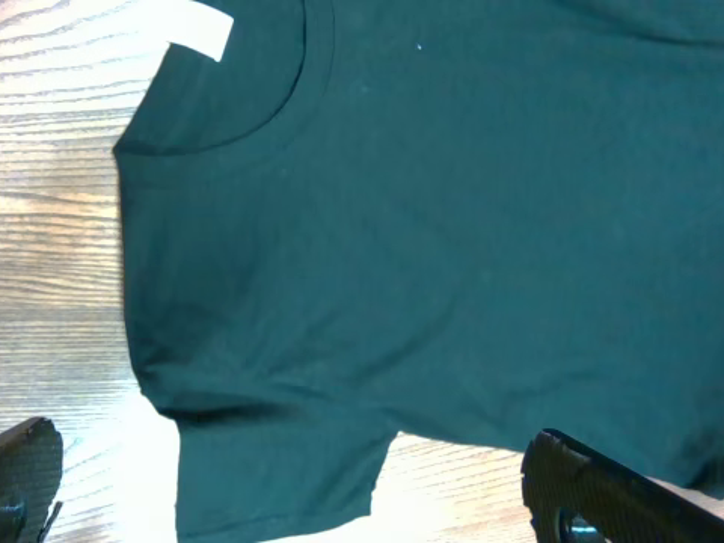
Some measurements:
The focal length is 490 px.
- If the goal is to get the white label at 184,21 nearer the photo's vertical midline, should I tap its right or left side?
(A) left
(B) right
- (A) left
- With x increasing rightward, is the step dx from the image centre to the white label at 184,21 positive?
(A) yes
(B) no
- (B) no
